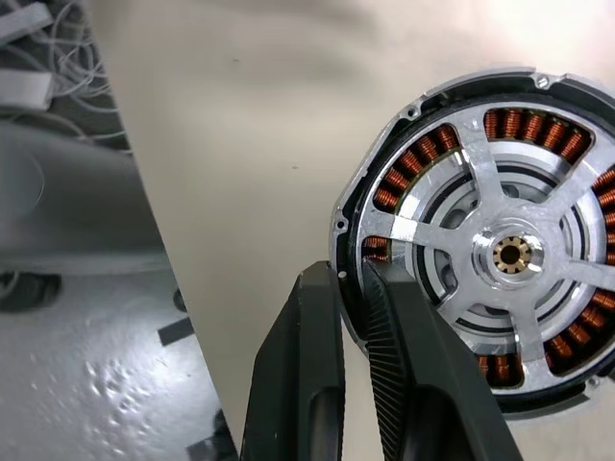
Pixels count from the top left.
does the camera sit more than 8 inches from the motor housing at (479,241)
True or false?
false
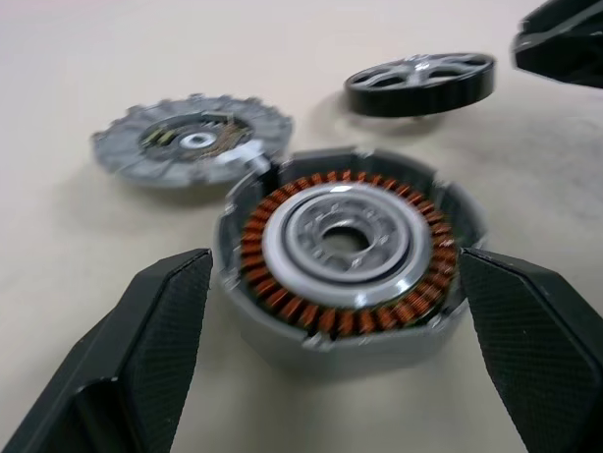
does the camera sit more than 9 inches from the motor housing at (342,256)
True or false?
false
